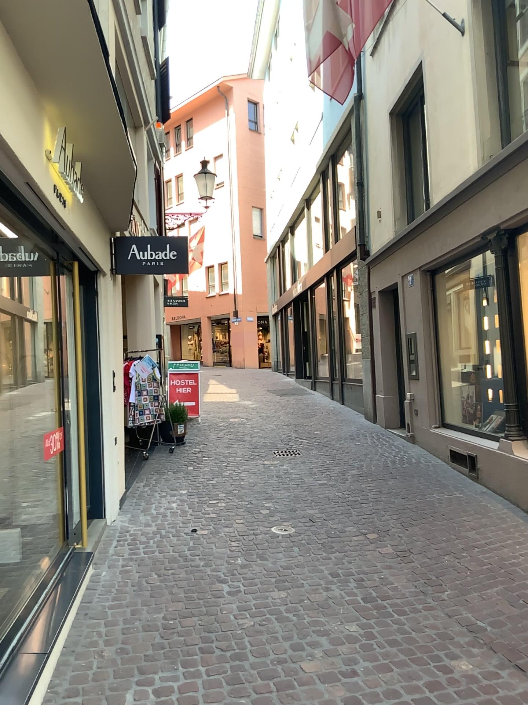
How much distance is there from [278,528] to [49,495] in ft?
6.17

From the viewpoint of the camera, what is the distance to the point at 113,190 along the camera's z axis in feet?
14.6

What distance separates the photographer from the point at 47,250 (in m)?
4.05

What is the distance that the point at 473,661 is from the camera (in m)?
3.06

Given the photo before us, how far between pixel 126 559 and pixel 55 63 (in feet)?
10.9

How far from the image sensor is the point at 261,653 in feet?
10.2

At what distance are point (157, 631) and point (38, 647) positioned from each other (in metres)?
0.73

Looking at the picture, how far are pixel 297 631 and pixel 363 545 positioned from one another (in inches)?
56.2

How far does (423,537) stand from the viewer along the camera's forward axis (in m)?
4.78

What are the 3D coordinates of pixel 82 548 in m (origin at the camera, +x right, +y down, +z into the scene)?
(-1.36, 1.47, 4.38)

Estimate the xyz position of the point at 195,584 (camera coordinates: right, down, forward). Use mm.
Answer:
(-469, 1566, 3941)

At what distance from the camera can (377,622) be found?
3436mm

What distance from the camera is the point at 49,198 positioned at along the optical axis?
3170mm

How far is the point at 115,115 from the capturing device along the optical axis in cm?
330

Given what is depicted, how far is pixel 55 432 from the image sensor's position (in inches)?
165

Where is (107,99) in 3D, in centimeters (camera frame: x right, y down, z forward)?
(-82, -130, 305)
